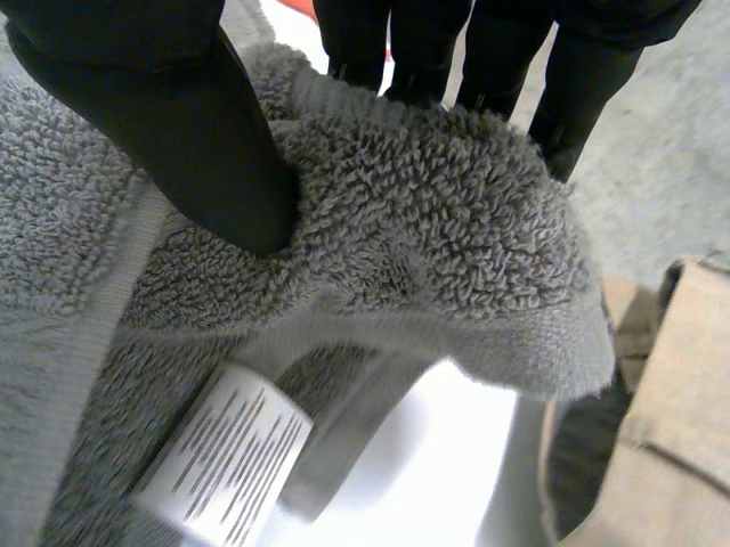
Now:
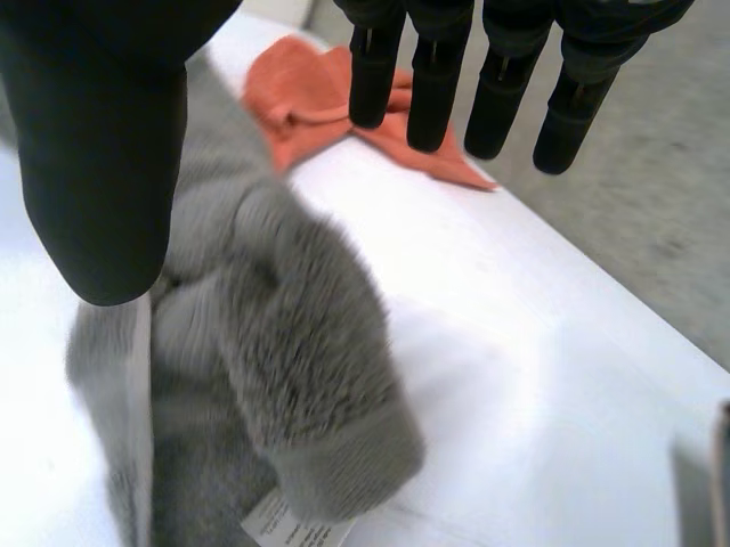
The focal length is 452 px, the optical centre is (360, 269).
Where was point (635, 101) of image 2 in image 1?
out of view
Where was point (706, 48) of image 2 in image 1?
out of view
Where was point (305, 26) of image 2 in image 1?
out of view
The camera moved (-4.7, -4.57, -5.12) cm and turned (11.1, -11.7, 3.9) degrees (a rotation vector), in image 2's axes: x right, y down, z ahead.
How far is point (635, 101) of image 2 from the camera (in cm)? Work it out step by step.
Match in image 1: out of view, so can't triangulate
Depth by eye ≈ 54.8 cm
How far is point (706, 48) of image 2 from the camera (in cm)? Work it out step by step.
Match in image 1: out of view, so can't triangulate
Depth by eye ≈ 49.4 cm
